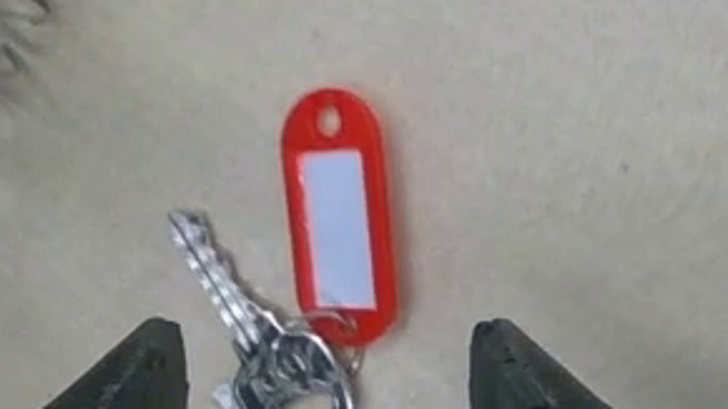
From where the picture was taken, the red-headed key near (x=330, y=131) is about 21 centimetres away.
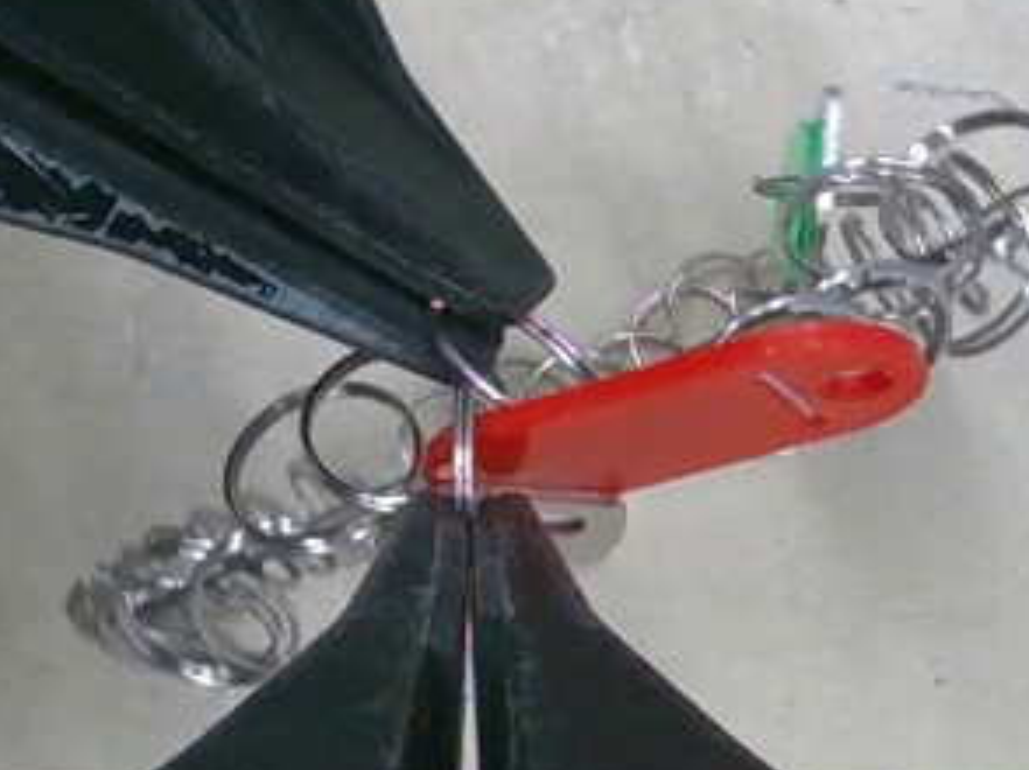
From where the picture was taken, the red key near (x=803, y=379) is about 17 centimetres away.
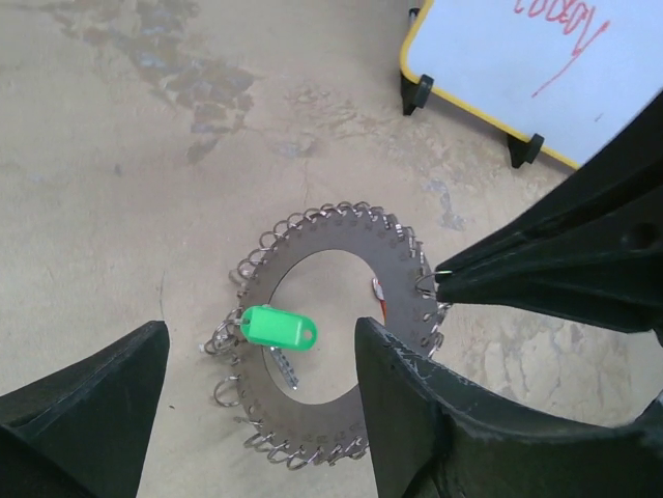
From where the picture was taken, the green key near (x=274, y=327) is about 26 centimetres away.
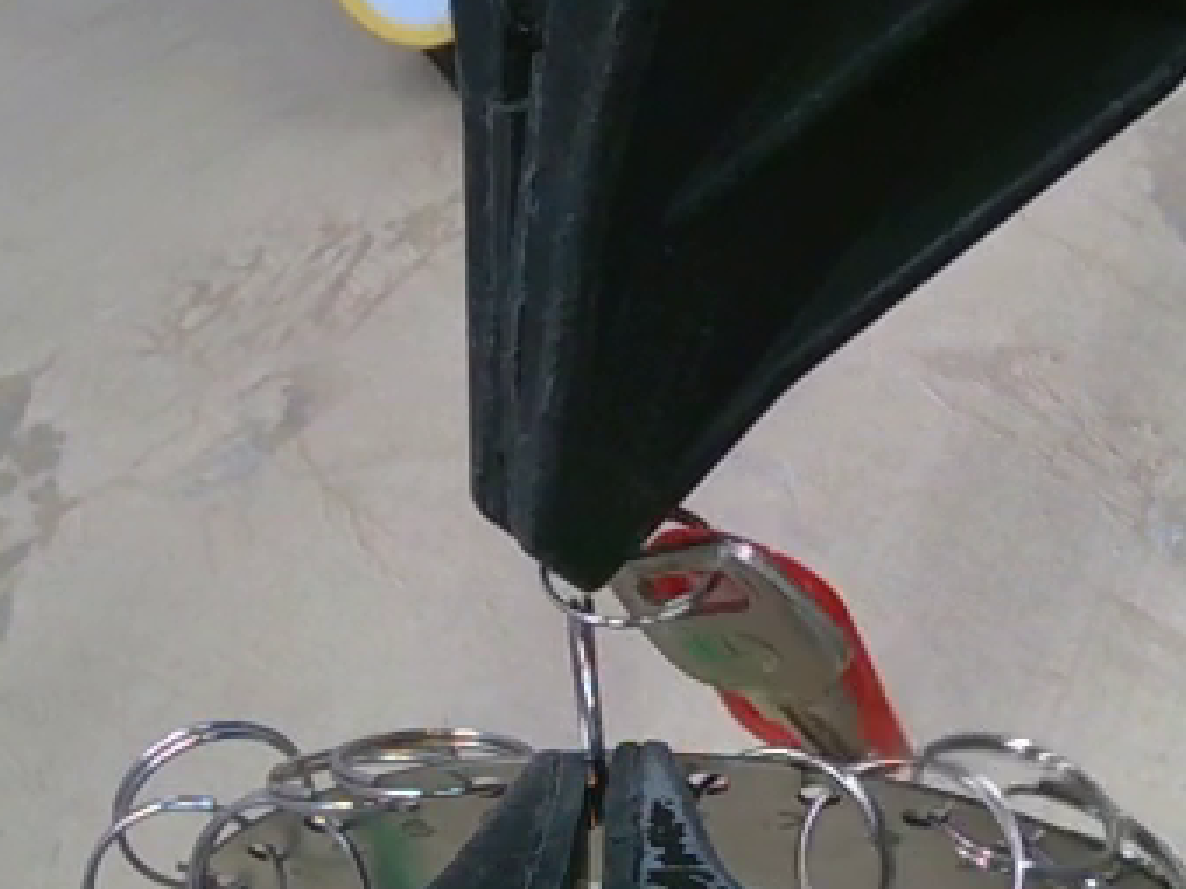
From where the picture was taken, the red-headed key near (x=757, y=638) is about 15 centimetres away.
